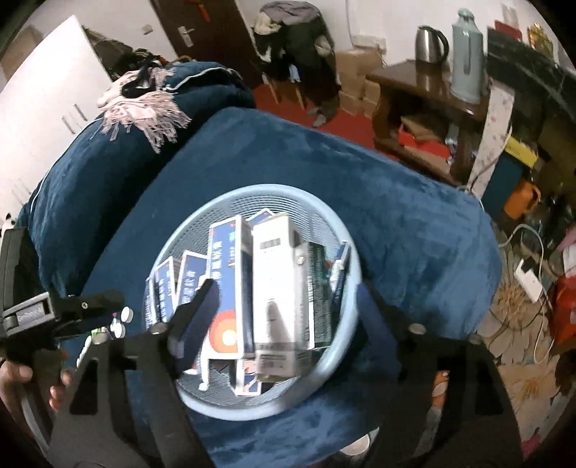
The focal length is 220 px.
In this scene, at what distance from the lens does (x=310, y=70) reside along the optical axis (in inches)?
47.61

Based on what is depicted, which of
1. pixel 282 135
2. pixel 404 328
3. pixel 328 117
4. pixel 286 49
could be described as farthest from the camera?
pixel 328 117

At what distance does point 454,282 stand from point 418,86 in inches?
31.29

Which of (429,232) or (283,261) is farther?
(429,232)

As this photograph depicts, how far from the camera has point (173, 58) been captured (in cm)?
135.7

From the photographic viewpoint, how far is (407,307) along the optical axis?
211 mm

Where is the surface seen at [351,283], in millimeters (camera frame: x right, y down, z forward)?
(50, 39, 159)

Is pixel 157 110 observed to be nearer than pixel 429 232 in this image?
No

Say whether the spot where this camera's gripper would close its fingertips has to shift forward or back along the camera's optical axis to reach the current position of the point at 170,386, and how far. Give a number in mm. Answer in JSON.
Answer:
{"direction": "back", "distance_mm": 82}

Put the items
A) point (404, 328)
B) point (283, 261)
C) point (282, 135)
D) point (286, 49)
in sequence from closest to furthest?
point (404, 328), point (283, 261), point (282, 135), point (286, 49)

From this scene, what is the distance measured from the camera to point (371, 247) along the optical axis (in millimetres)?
263

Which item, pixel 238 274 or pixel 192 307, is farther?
pixel 238 274

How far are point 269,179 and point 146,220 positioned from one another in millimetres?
347

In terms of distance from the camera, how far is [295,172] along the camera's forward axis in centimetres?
37.6

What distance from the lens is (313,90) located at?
1.41 metres

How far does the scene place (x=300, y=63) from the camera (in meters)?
1.15

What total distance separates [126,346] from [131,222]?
1.928 feet

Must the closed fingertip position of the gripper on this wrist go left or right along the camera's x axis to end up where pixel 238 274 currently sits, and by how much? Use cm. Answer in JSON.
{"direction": "left", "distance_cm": 3.6}

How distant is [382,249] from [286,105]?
71.30 inches

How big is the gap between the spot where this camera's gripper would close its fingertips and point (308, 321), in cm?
2.9

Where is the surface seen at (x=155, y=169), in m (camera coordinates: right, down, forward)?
(-0.401, -0.189, 0.586)

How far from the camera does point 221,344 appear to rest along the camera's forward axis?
142mm

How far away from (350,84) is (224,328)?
1.53 m

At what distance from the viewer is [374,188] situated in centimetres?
30.4

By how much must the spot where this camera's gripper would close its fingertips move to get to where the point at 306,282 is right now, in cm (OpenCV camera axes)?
(1.4, -0.1, 2.2)

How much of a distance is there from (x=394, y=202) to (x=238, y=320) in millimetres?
253

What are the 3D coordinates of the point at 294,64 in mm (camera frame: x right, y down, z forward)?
(62, -1113, 1183)
